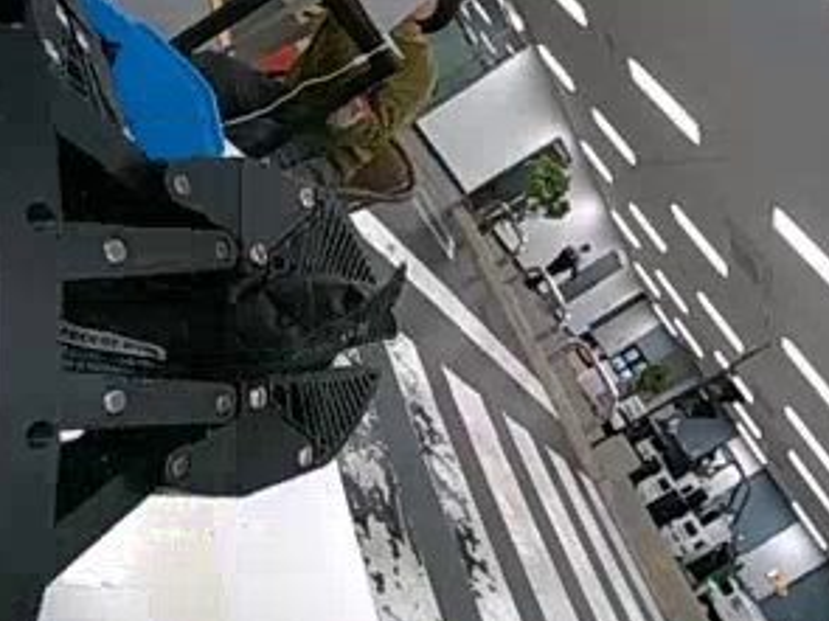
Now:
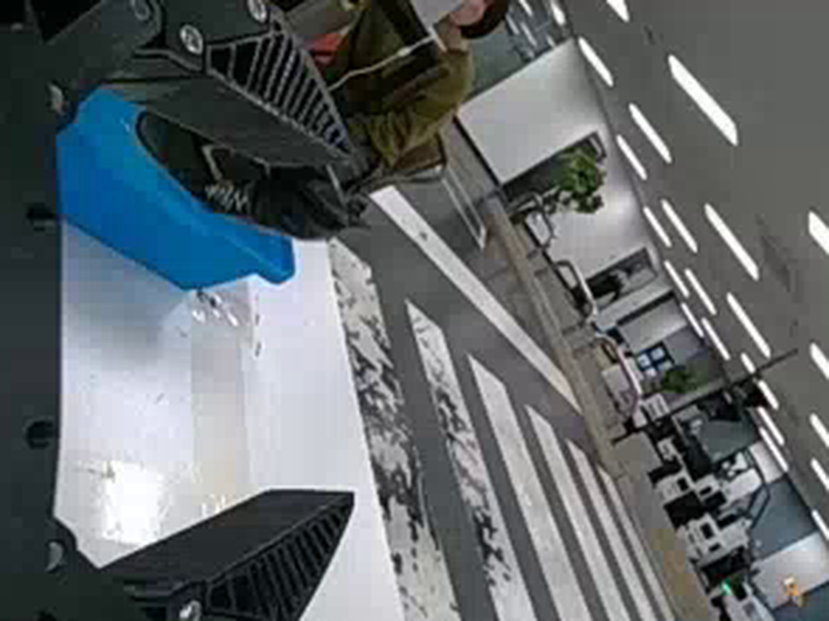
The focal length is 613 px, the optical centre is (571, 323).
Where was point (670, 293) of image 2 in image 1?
[641, 294]
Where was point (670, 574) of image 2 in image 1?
[656, 575]
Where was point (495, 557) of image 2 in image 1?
[480, 569]
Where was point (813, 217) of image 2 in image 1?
[779, 213]
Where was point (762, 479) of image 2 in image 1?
[742, 473]
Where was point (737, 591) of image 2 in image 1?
[723, 586]
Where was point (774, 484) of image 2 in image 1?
[753, 478]
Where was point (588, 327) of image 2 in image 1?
[561, 332]
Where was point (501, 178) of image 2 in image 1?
[467, 187]
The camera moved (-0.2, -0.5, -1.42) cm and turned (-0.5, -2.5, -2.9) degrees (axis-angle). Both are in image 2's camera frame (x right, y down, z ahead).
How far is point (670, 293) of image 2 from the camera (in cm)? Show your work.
Match in image 1: (641, 294)
Lens distortion: small
With the camera's turn undone = (641, 294) rotated by (0.5, 2.5, 2.9) degrees = (670, 293)
Parallax in x = 670 - 670 = 0 px, too small to triangulate
Estimated depth ~ 873.5 cm
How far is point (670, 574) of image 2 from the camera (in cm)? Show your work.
Match in image 1: (656, 575)
Lens distortion: small
With the camera's turn undone = (656, 575) rotated by (0.5, 2.5, 2.9) degrees = (670, 575)
Parallax in y = 575 - 574 = 1 px, too small to triangulate
Estimated depth ~ 686.1 cm
